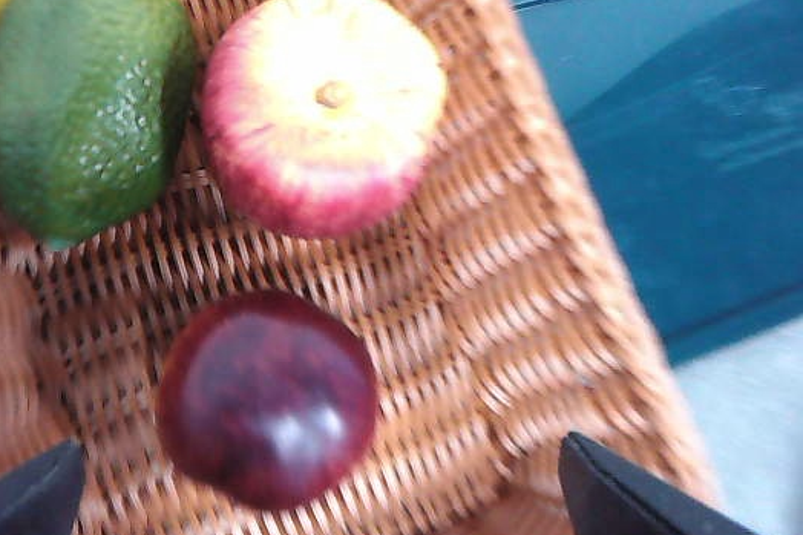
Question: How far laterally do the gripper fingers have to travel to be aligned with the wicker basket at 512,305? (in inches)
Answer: right 2.3

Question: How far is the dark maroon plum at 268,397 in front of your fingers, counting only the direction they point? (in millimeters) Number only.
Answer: 45

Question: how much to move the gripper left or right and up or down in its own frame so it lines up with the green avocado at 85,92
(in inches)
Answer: left 2.5, up 2.2

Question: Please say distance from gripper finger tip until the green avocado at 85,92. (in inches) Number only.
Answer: 4.8

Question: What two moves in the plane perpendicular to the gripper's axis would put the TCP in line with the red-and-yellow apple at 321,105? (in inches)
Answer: left 0.1, up 2.1

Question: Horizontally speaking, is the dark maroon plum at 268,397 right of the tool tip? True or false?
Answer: false

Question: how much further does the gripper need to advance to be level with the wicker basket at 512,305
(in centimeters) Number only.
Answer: 10.2

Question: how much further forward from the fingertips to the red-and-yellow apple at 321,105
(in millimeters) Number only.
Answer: 85

